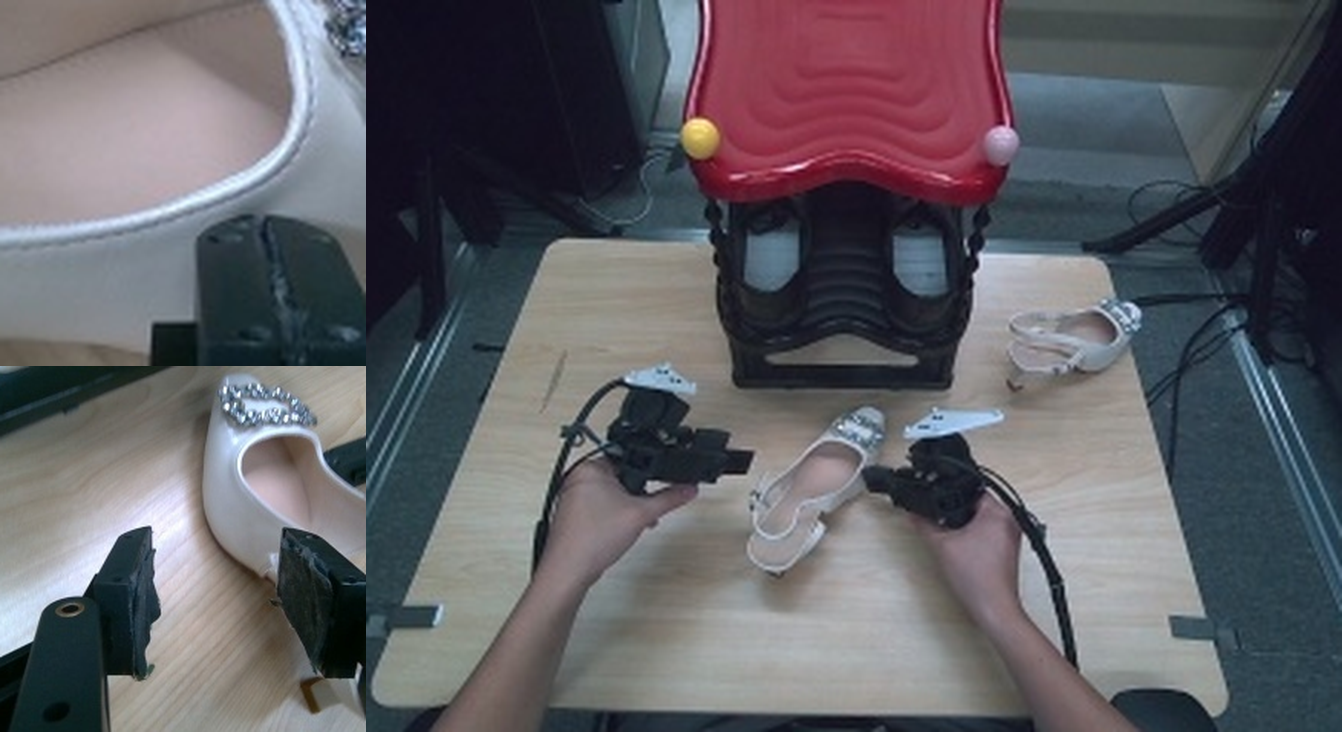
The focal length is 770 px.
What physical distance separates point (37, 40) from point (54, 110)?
1.4cm

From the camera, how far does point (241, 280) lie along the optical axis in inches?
3.31

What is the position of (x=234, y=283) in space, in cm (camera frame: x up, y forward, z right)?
(-1.1, 8.4, 0.6)

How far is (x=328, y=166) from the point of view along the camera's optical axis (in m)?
0.094

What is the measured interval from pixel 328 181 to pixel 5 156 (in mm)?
72

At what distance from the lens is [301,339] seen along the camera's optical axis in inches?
2.92

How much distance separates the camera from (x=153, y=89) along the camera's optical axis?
0.147 metres

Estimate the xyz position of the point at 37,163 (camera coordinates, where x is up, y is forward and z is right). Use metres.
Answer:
(0.003, 0.145, -0.027)

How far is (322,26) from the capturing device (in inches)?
3.70

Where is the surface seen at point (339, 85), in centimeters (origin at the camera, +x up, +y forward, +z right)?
(1.2, 9.3, 1.9)

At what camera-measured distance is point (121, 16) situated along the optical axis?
0.140m

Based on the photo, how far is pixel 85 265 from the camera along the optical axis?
89 millimetres

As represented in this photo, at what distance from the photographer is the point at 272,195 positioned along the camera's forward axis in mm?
94

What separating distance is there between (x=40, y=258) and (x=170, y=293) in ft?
0.059

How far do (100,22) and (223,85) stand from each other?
0.083ft

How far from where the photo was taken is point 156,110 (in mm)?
144

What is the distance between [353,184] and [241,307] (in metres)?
0.026
